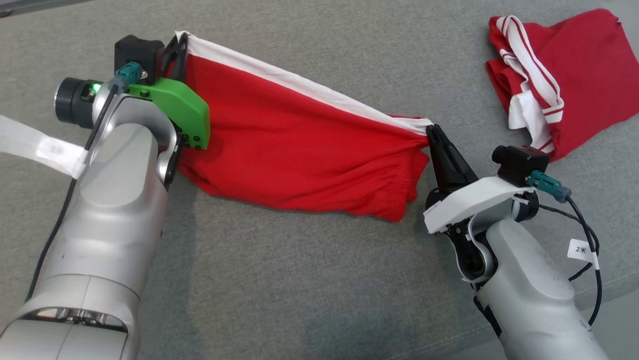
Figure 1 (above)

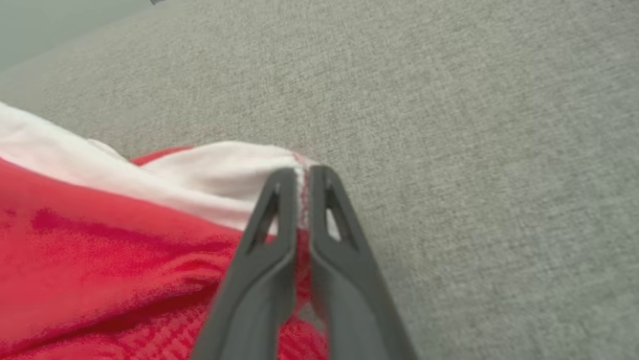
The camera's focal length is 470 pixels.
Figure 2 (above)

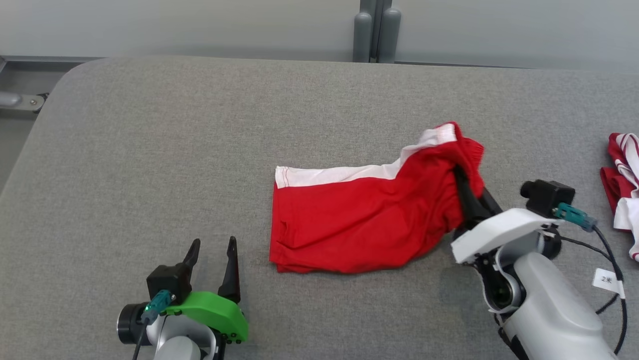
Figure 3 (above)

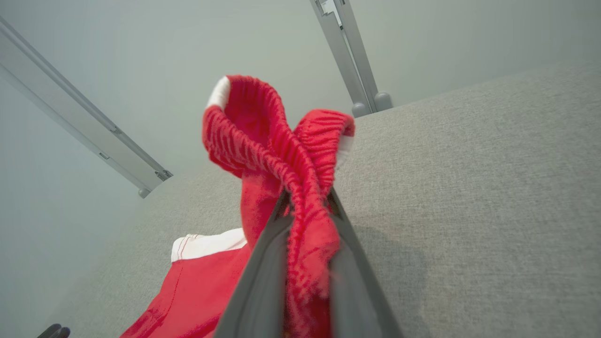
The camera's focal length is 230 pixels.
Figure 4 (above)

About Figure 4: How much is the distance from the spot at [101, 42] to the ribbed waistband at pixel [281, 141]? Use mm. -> 927
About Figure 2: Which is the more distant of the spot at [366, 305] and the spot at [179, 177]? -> spot at [179, 177]
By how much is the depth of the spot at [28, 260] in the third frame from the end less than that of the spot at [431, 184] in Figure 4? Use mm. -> 34
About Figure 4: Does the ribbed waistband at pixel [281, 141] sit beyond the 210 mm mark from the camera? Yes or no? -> No.
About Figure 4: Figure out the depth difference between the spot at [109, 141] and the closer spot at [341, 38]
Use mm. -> 419
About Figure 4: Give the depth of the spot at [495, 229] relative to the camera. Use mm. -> 146
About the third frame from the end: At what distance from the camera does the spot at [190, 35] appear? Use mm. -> 242
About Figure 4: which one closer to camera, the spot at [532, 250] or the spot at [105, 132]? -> spot at [532, 250]
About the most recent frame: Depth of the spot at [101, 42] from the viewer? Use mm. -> 686
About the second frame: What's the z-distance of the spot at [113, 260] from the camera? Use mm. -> 147
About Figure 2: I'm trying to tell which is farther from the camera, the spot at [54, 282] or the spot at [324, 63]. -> spot at [324, 63]
